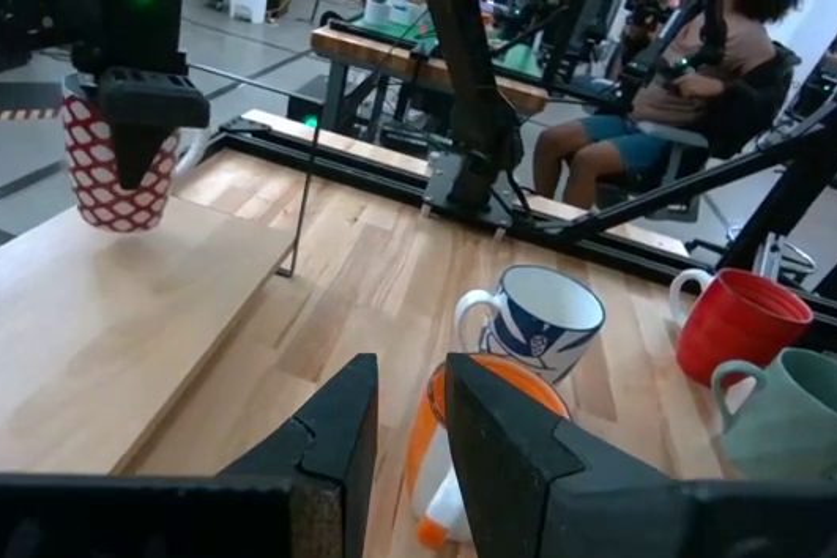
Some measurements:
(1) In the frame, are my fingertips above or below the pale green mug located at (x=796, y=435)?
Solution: In the frame, the fingertips are above the pale green mug located at (x=796, y=435).
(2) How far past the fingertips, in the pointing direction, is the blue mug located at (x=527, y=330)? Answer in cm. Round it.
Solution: Something like 25cm.
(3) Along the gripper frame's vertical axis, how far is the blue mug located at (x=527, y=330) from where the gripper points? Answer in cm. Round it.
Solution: It's 10cm down.
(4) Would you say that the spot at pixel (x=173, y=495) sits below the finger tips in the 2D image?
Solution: Yes.
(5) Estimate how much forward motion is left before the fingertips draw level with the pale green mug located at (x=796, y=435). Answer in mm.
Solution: Around 239mm to go.
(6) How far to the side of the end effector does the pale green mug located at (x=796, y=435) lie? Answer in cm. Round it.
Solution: From here, 32cm right.
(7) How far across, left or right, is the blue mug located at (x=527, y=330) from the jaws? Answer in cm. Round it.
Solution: From here, 11cm right.
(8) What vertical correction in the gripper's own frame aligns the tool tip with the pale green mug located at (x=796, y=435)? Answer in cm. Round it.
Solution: The gripper should go 19cm down.
